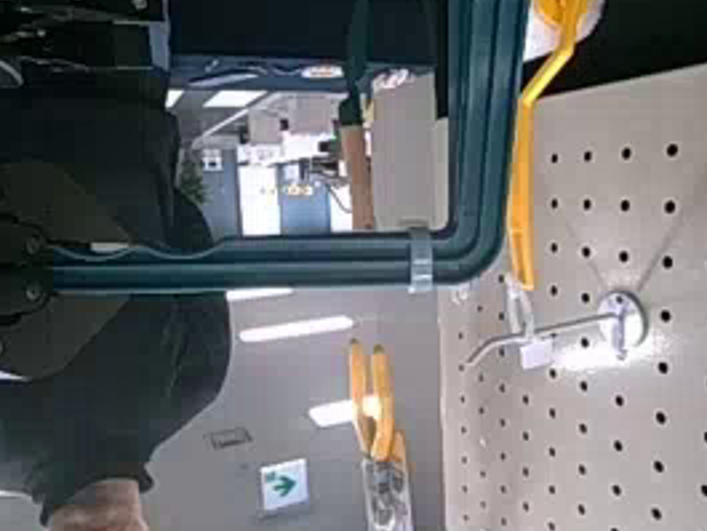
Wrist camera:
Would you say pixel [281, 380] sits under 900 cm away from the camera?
Yes

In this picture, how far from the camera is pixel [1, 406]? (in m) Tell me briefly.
The distance from the camera to pixel [1, 406] is 0.802 m.

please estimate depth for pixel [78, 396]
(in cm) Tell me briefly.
The camera is separated from pixel [78, 396] by 82.1 cm.

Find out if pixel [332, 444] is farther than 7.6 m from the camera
No

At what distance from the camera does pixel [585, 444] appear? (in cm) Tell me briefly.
The estimated depth of pixel [585, 444] from the camera is 36.8 cm.

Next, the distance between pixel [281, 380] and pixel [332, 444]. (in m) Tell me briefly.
The Euclidean distance from pixel [281, 380] to pixel [332, 444] measures 0.534 m.

